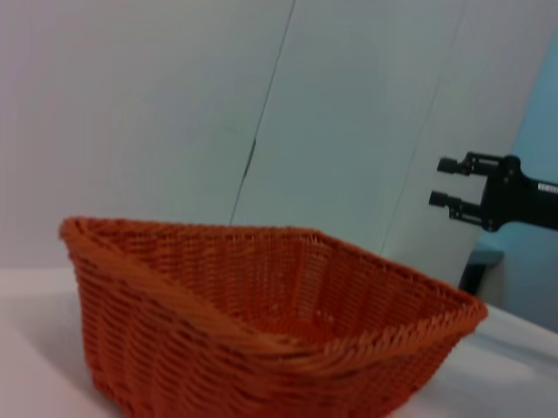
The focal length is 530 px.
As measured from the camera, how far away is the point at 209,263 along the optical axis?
511 millimetres

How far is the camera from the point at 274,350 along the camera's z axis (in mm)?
293

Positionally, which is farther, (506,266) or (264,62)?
(506,266)

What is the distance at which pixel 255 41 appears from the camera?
603 mm

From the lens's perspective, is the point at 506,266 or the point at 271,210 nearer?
the point at 271,210

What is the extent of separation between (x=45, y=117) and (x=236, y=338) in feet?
1.017

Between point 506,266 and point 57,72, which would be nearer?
point 57,72

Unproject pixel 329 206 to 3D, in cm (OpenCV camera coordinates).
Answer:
(8.2, -0.7, 78.0)

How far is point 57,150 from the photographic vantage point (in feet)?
1.657

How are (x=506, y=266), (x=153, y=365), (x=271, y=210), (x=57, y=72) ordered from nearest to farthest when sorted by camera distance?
(x=153, y=365) → (x=57, y=72) → (x=271, y=210) → (x=506, y=266)

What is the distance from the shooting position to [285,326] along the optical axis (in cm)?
58.7

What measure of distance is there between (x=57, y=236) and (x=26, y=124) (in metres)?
0.117

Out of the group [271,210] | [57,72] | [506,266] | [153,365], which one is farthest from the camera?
[506,266]

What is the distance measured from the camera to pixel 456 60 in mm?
873

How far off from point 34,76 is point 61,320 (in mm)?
216

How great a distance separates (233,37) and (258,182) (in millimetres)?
179

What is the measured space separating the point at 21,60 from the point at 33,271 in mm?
204

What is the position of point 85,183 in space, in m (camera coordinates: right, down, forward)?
(-0.187, -0.028, 0.532)

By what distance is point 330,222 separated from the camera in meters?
0.796

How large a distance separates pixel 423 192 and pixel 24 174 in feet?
2.181

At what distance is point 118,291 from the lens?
1.129ft

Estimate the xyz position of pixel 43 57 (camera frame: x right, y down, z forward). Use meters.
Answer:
(-0.202, -0.136, 0.471)

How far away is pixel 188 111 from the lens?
0.579 metres
